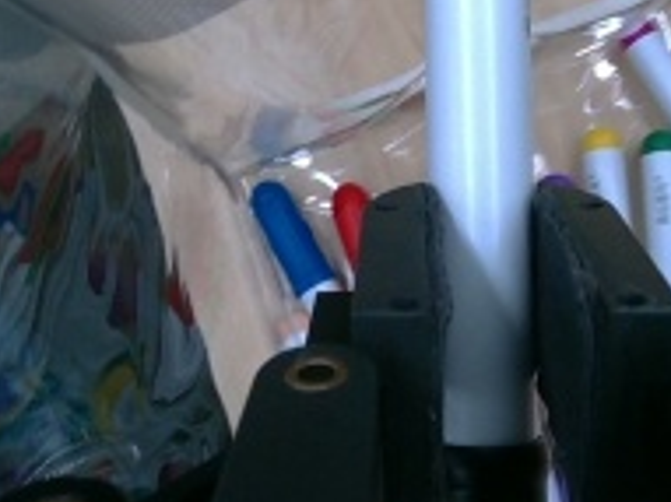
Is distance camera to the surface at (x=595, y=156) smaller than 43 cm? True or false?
true
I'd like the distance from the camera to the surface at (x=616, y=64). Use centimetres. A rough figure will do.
29
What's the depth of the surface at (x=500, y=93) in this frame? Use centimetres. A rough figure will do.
9
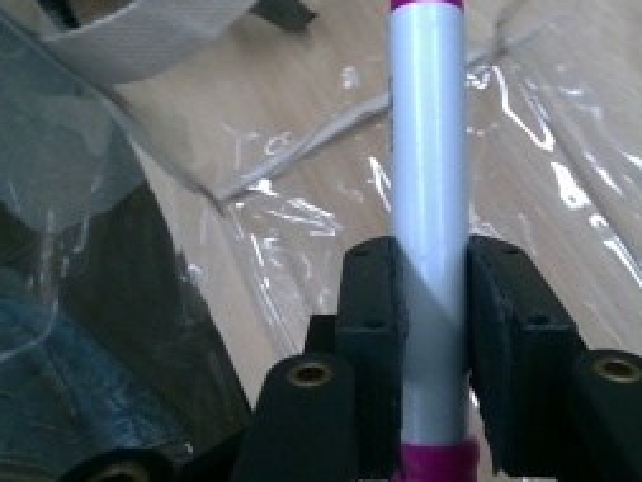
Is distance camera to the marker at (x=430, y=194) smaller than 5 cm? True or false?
false
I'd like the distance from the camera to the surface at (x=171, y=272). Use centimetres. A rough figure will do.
37
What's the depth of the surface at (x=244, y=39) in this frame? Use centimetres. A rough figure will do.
36
